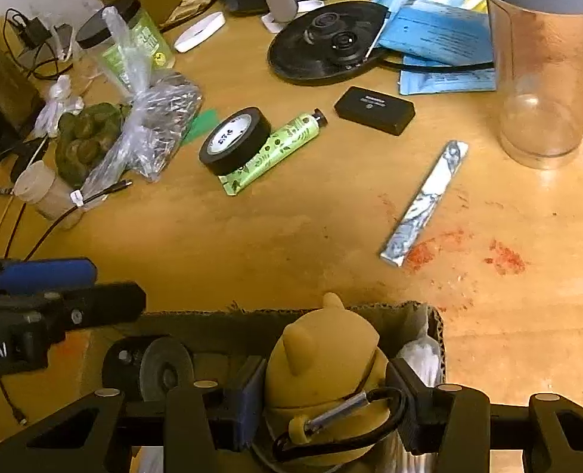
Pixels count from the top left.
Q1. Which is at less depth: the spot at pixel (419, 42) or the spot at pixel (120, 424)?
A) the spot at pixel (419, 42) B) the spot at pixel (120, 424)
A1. B

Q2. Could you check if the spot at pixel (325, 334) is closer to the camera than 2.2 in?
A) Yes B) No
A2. B

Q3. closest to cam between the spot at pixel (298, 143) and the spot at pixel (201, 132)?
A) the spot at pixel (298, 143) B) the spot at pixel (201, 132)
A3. A

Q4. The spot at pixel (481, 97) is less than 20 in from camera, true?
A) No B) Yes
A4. B

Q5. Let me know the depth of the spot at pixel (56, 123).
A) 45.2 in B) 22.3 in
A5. B

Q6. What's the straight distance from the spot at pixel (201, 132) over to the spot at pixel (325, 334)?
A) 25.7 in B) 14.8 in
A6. B

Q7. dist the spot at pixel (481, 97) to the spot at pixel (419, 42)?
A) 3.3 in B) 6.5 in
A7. A

